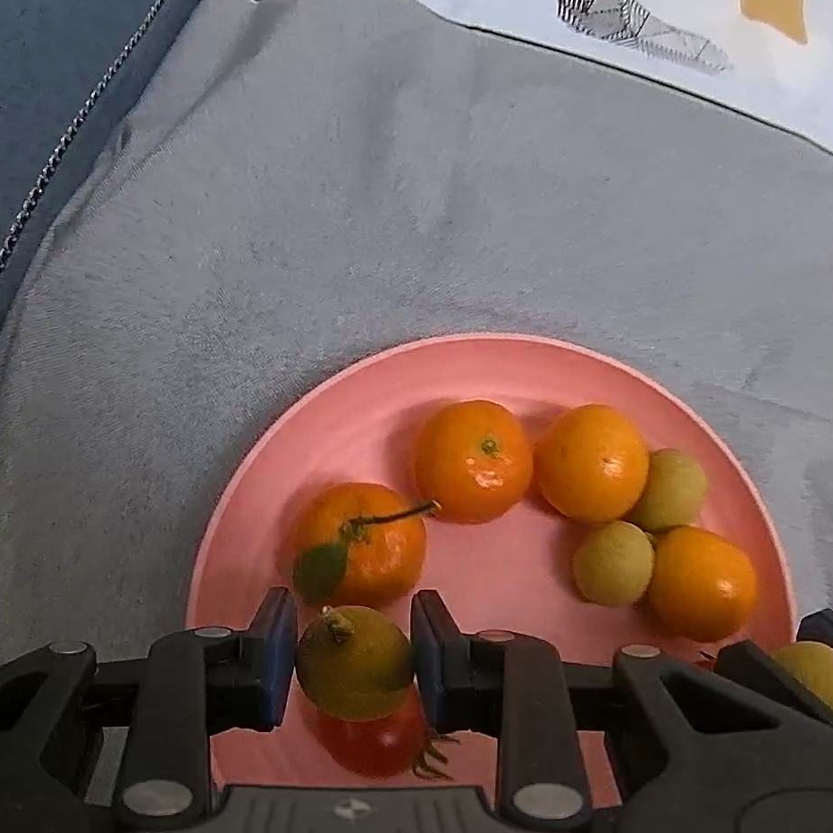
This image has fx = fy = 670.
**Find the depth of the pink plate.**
~20.8 centimetres

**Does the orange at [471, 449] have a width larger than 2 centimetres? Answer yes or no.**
Yes

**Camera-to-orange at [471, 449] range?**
~19.7 centimetres

